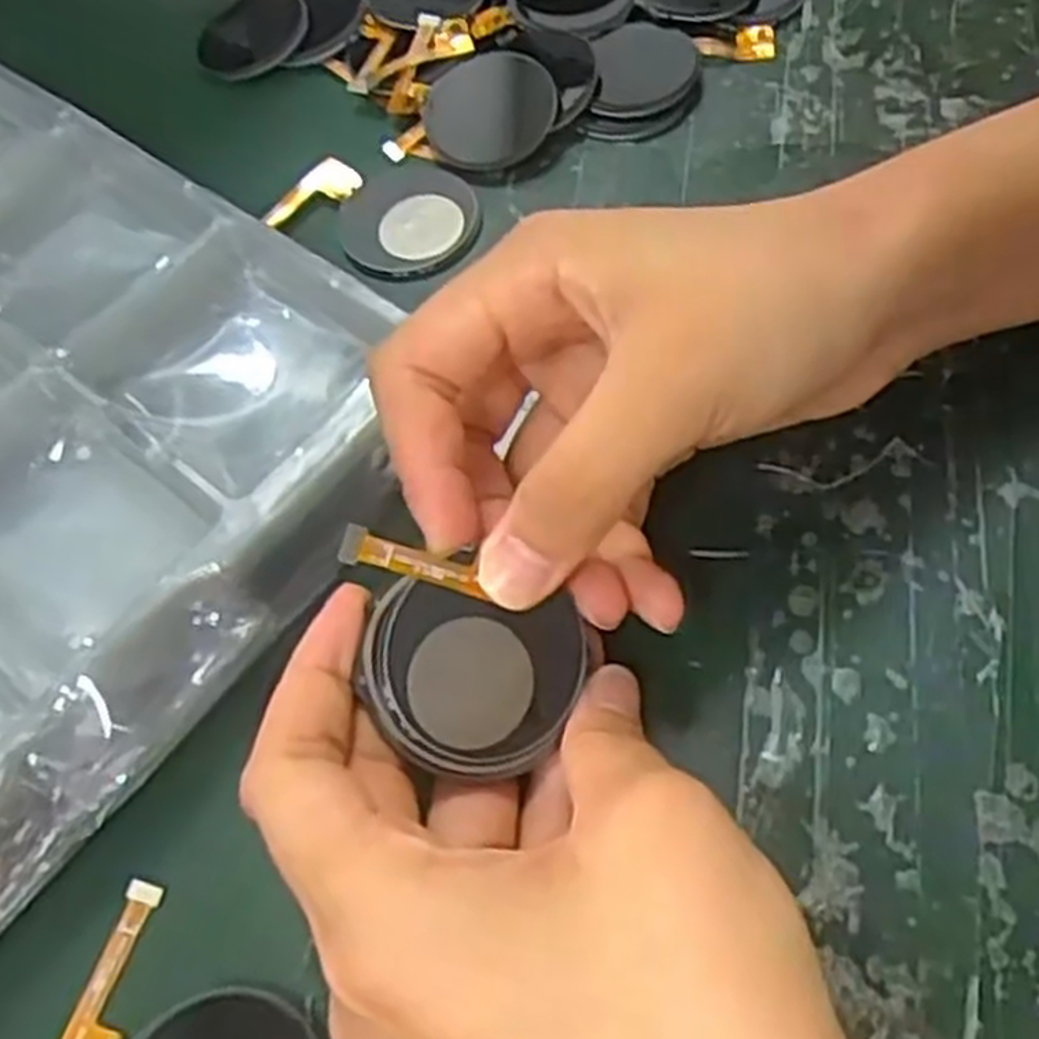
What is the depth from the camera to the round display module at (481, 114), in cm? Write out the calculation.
Opposite edges: (421, 114), (557, 114)
True size across the line of sight ≈ 4.2 cm
Size in pixels = 557 - 421 = 136 px
Focal length ≈ 1100 px
Distance from the camera = focal length * true size / size in pixels = 1100 * 4.2 / 136 = 34.0 cm
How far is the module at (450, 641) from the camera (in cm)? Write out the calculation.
Opposite edges: (455, 559), (455, 780)
True size across the line of sight ≈ 4.3 cm
Size in pixels = 780 - 559 = 221 px
Distance from the camera = focal length * true size / size in pixels = 1100 * 4.3 / 221 = 21.4 cm
